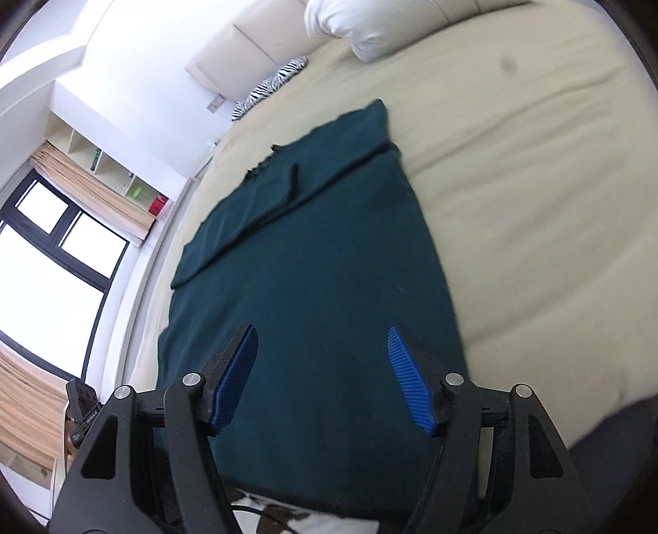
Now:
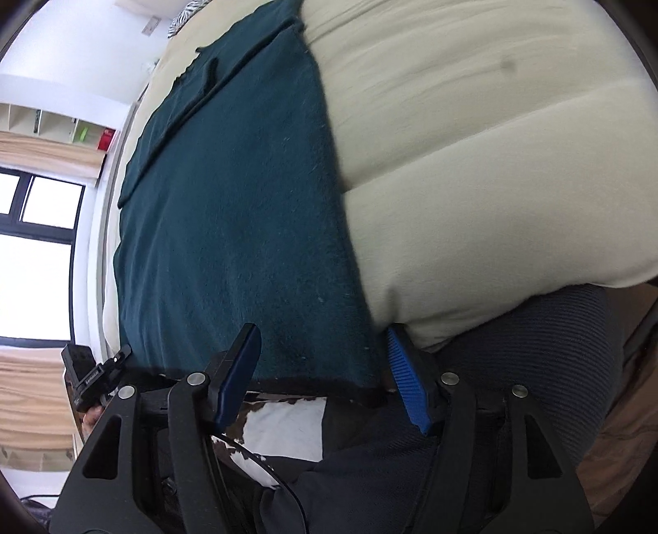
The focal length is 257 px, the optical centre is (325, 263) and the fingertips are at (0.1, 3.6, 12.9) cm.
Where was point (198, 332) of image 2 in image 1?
[273, 455]
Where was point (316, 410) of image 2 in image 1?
[369, 526]
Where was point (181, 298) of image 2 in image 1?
[258, 423]
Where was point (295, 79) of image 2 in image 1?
[400, 218]
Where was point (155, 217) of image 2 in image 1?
[220, 319]
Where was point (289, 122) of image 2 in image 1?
[402, 270]
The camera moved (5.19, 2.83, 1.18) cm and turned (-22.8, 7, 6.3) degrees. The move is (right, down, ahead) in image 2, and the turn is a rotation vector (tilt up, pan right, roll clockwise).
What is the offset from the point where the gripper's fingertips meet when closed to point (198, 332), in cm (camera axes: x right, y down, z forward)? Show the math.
Same point in image 1: (273, 455)
Lens distortion: too large to triangulate
Depth: about 18.3 cm
Right of the camera: about -10.2 cm
Down from the camera: about 5.5 cm
Offset = (right, down, depth) - fingertips = (-10.2, 5.5, 18.3) - (0.1, 3.6, 12.9) = (-10.3, 1.9, 5.4) cm
Between the fingers? no
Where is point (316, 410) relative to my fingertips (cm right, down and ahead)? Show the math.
Same point in image 1: (369, 526)
Lens distortion: too large to triangulate
Depth: about 22.1 cm
Right of the camera: about -0.8 cm
Down from the camera: about 14.3 cm
Offset = (right, down, depth) - fingertips = (-0.8, 14.3, 22.1) - (0.1, 3.6, 12.9) = (-0.9, 10.7, 9.2) cm
Between the fingers? no
